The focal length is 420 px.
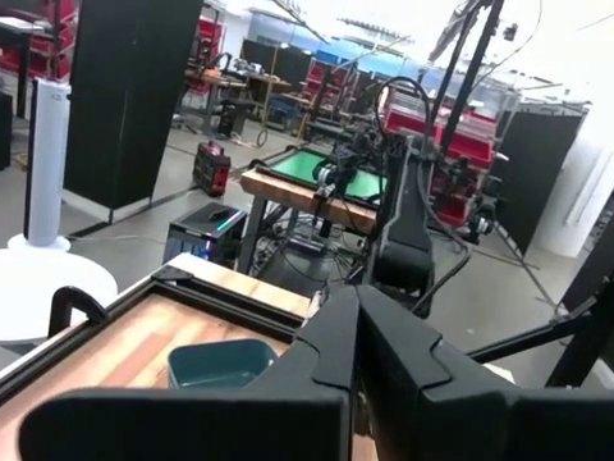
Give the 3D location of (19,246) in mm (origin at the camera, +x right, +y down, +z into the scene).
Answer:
(-1601, 90, 2351)

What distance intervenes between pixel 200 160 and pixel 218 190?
0.365 meters

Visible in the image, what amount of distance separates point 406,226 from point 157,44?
299.3cm

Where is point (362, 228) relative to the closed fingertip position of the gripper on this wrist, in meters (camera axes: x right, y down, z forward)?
(0.222, -0.028, 1.637)

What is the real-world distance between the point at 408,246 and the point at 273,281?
1.850m

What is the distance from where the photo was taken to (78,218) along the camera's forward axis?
2.973 metres

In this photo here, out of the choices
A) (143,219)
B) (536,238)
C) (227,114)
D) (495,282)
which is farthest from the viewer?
(227,114)

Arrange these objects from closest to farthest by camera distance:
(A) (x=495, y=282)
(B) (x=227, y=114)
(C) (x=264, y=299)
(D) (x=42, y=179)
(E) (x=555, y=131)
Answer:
(C) (x=264, y=299)
(D) (x=42, y=179)
(A) (x=495, y=282)
(E) (x=555, y=131)
(B) (x=227, y=114)

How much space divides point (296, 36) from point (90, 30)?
3.231 meters

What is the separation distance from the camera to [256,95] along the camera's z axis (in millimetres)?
5756

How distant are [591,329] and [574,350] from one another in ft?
0.142

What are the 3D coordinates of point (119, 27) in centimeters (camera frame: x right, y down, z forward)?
(-122.3, -132.5, 274.3)

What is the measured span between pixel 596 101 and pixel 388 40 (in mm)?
2567

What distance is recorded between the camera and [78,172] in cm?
312.5

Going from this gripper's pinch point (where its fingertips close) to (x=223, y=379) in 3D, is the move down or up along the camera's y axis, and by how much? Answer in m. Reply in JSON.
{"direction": "down", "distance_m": 0.201}

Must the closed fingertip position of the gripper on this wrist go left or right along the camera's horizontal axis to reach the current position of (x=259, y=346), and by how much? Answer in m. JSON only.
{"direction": "left", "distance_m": 0.087}

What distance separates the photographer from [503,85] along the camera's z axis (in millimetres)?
5104

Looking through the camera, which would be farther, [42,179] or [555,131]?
[555,131]

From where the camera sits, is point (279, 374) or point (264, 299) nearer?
point (279, 374)

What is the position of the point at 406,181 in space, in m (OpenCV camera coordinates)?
(0.131, -0.065, 0.543)

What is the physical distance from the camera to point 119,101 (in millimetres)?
2879

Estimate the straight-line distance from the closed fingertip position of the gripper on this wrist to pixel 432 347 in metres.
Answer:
0.040

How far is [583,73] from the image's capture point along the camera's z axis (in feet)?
15.784

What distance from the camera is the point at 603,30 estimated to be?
4624 millimetres

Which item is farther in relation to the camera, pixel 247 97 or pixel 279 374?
pixel 247 97

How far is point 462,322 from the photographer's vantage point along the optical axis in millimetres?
3050

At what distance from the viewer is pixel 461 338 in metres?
2.817
